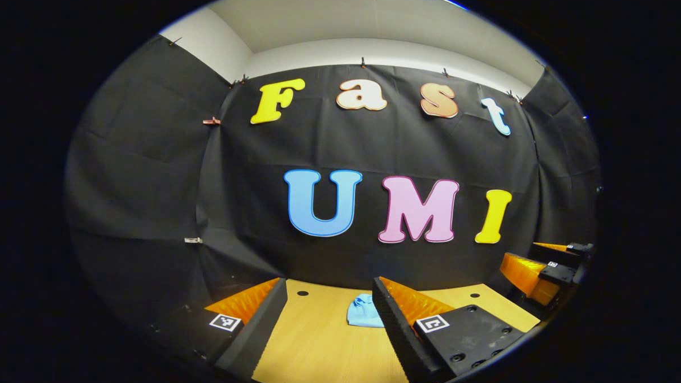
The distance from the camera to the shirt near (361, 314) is five hundred forty millimetres.
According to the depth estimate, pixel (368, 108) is seven hundred ninety-six millimetres from the camera.
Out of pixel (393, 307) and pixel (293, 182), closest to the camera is pixel (393, 307).
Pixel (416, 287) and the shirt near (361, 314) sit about three hundred twenty-six millimetres from each other.
